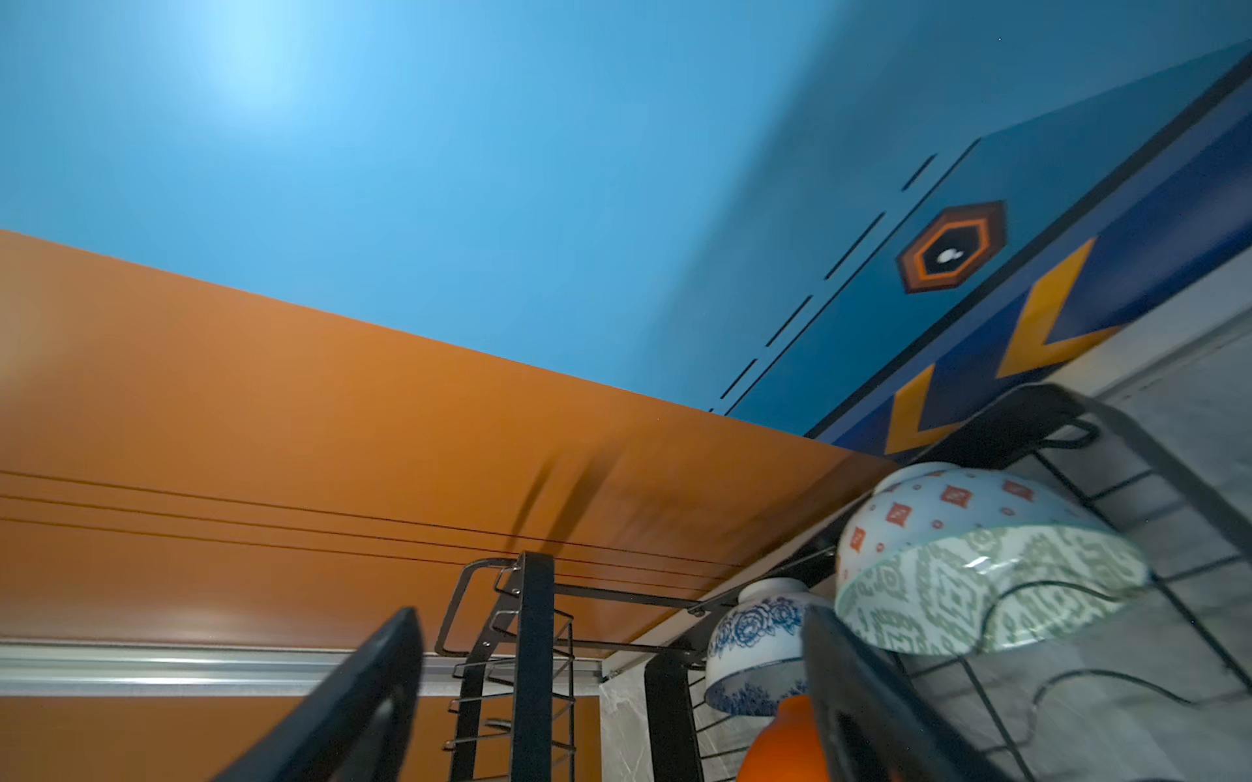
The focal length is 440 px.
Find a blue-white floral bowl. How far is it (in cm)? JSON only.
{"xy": [754, 666], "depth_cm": 25.7}
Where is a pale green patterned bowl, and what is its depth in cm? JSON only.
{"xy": [954, 533], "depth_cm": 17.8}
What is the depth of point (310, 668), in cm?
58.5
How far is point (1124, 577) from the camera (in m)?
0.186
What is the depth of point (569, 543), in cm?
40.7
